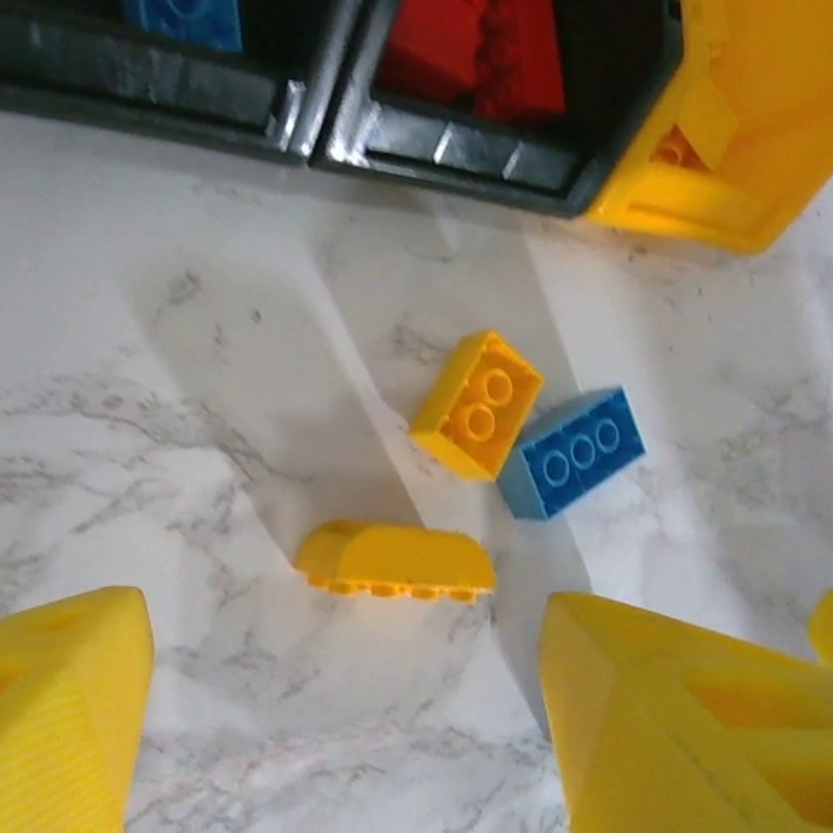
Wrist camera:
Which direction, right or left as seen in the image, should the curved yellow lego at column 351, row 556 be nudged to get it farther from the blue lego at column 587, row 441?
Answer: Left.
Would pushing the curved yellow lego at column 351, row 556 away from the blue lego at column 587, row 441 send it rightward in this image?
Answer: No.
